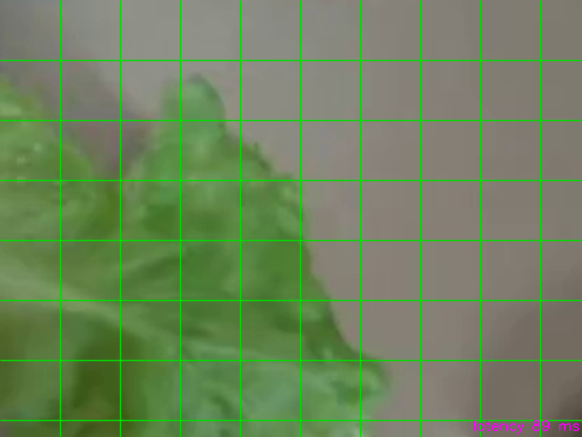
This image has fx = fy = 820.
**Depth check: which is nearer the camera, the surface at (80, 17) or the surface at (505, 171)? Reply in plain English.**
Closer: the surface at (80, 17)

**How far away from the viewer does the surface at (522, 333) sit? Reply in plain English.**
That's 37.1 centimeters.

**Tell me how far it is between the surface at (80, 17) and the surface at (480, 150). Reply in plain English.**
~16.9 centimeters

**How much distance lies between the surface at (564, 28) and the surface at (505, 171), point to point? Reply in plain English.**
Roughly 6.0 centimeters in a straight line.

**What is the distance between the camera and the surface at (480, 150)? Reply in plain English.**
It's about 35.3 centimeters away.

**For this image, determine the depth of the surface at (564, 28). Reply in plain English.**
Roughly 35.3 centimeters from the viewpoint.

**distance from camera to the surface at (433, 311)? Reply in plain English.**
Looks like 36.0 centimeters.

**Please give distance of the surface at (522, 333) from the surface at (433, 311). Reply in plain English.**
Somewhere around 4.3 centimeters.

